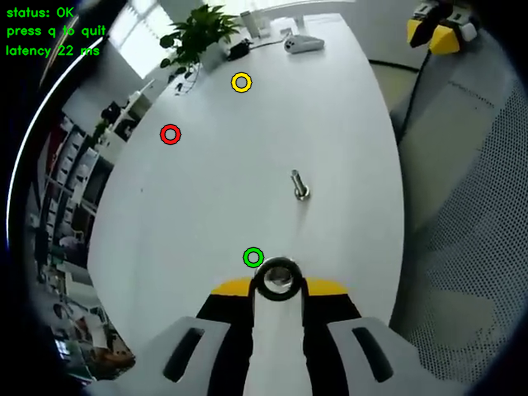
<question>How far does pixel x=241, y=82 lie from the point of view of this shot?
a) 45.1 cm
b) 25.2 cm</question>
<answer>a</answer>
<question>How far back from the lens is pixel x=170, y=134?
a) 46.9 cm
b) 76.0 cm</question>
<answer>a</answer>
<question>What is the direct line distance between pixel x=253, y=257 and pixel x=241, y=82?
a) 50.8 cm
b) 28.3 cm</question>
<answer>a</answer>
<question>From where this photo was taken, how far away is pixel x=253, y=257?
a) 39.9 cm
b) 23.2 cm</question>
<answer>b</answer>
